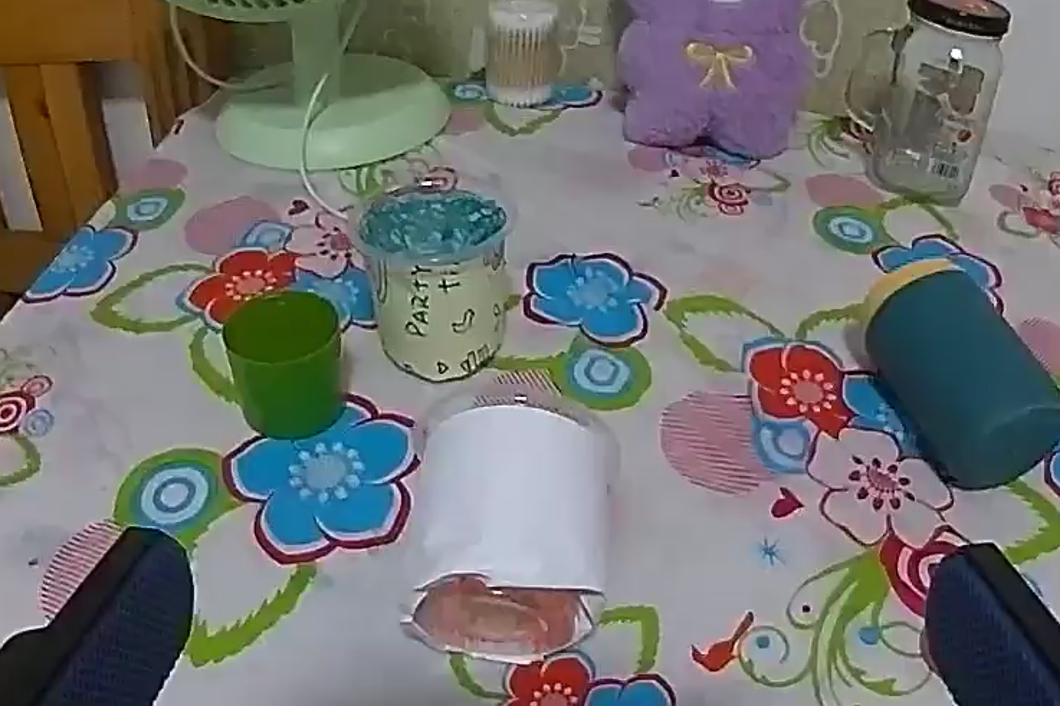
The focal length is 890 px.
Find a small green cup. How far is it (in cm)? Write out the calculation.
Position in the image: (284, 341)
Edge pixels: (230, 369), (342, 359)
Span in the image = √((342 − 230)² + (369 − 359)²) = 112 px
Real span ≈ 4.8 cm
Depth = focal length × real span ÷ span in the image = 890 × 4.8 ÷ 112 = 38.1 cm
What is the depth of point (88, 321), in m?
0.436
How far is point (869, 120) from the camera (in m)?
0.644
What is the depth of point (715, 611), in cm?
31.5
